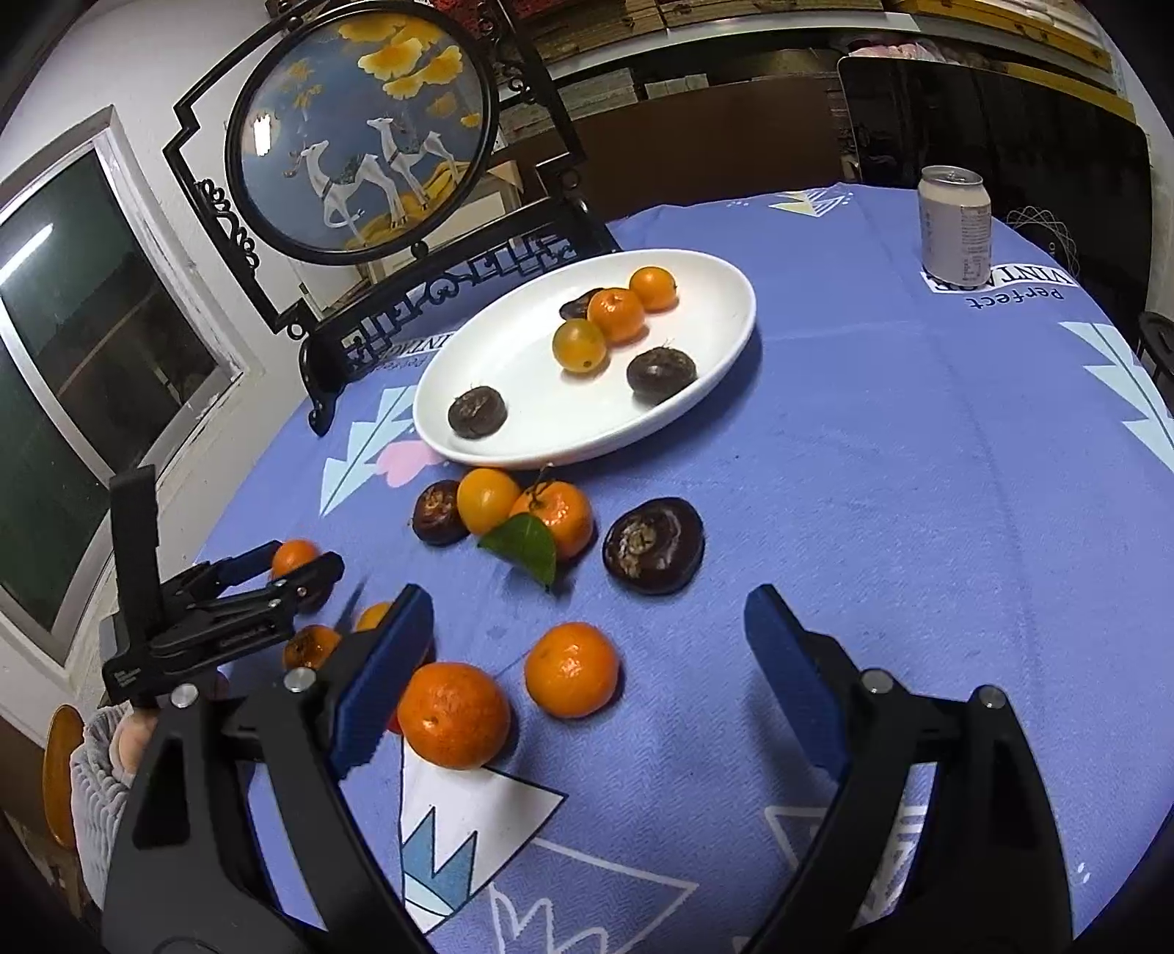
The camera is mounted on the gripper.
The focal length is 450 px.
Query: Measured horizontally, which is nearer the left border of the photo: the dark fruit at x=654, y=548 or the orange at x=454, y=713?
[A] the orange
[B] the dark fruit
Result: [A]
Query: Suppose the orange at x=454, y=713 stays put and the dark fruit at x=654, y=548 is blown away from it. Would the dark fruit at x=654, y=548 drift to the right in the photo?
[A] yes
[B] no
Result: [A]
